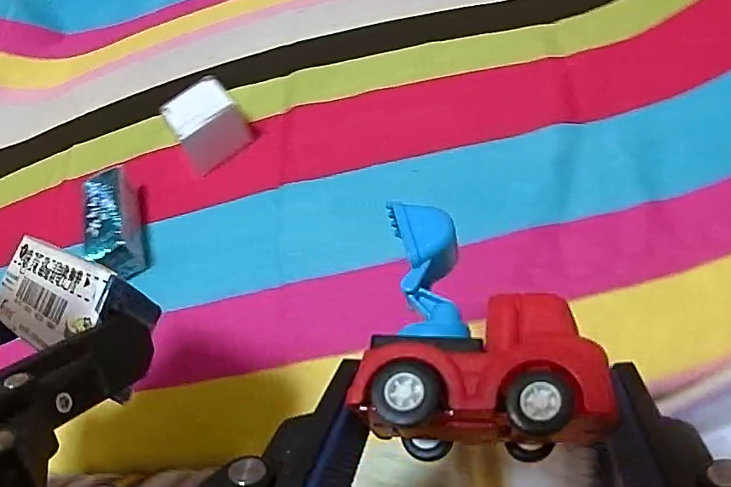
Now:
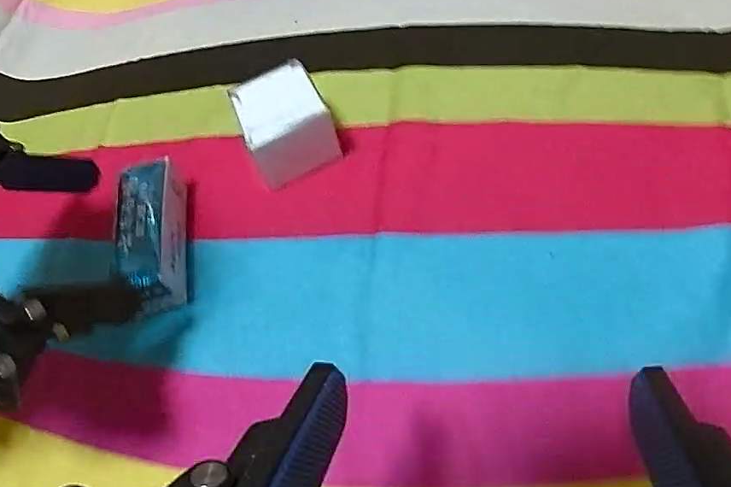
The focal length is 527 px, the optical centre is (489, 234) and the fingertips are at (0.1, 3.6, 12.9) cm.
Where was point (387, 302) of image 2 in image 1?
[295, 231]
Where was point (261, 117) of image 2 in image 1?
[186, 117]
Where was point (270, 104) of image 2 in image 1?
[192, 109]
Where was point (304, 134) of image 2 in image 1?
[220, 123]
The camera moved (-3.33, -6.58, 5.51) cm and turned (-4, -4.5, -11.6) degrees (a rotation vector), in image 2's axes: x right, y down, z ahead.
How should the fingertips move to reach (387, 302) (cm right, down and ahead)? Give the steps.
Match in image 1: (295, 231)
Lens distortion: small
Corrected for the turn = (295, 231) rotated by (4, 4.5, 11.6) degrees = (348, 161)
Shift in y = 161 − 302 = -141 px
Pixels from centre = 161 − 234 = -73 px
Depth = (focal length × move down − pixels from centre × move ahead) ÷ shift = (527 × (-6.58) − (-73) × 5.51) ÷ (-141) = (-3467.66 − (-402.23)) ÷ (-141) = -3065.43 ÷ (-141) = 21.7 cm
Right of the camera = (x − centre x) × depth ÷ focal length = (387 − 489) × 21.7 ÷ 527 = -4.2 cm
Down from the camera = (y − centre y) × depth ÷ focal length = (302 − 234) × 21.7 ÷ 527 = 2.8 cm
From the fingertips = (right, down, depth) − fingertips = (-4.2, 2.8, 21.7) − (0.1, 3.6, 12.9) = (-4.3, -0.8, 8.8) cm
If I closed now, would that point be between the fingertips? no
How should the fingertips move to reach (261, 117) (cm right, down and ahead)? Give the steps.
Match in image 1: (186, 117)
Lens distortion: too large to triangulate
Estimated depth ≈ 21.7 cm
Right of the camera ≈ -10.2 cm
Down from the camera ≈ -5.3 cm
From the fingertips = (right, down, depth) − fingertips = (-10.2, -5.3, 21.7) − (0.1, 3.6, 12.9) = (-10.3, -8.9, 8.8) cm
If I closed now, would that point be between the fingertips? no
